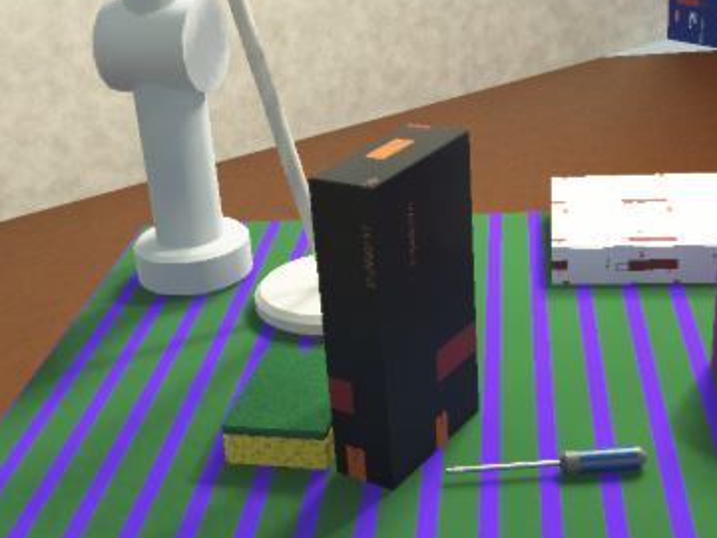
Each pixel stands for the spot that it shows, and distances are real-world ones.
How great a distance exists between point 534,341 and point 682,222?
0.568 feet

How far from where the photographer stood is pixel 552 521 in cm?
60.2

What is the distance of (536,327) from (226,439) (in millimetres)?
249

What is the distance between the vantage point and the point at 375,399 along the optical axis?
0.615m

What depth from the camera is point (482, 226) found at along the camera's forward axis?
0.976 metres

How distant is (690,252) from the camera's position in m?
0.837

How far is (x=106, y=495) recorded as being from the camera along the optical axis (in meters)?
0.649

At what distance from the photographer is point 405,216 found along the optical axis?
0.593 metres

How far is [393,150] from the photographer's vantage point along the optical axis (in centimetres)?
61.2

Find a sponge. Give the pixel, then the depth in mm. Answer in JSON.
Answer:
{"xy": [283, 413], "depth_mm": 667}

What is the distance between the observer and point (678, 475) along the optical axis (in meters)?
0.632

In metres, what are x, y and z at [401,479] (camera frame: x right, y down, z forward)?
(0.024, 0.117, 0.639)

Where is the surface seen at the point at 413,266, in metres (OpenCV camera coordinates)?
(0.029, -0.001, 0.609)

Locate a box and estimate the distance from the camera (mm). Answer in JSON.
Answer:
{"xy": [397, 299], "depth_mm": 601}
